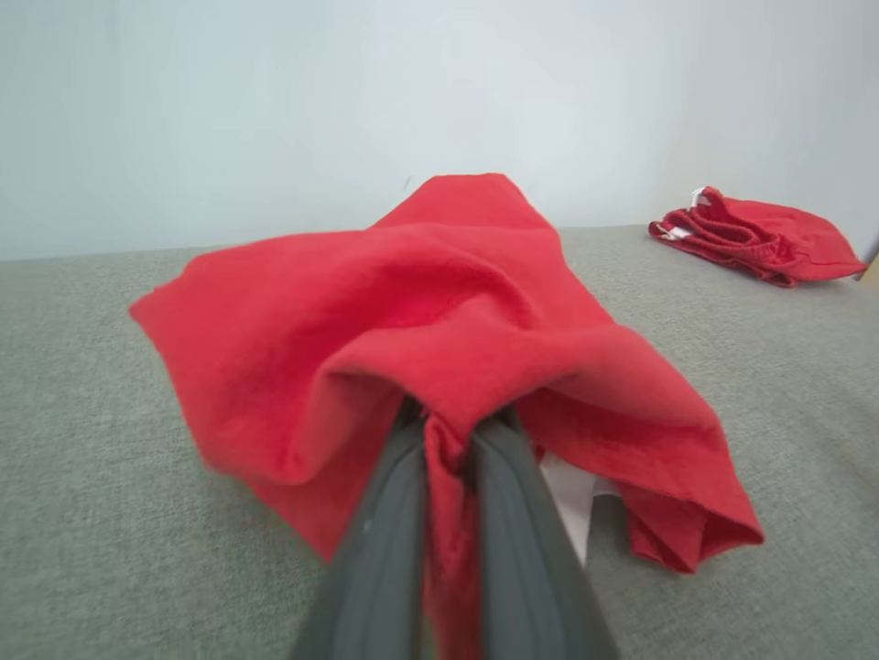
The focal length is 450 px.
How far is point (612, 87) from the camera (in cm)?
52.8
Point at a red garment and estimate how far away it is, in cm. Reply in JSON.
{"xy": [765, 239], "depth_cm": 36.3}
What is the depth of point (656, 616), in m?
0.138
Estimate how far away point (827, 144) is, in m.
0.735
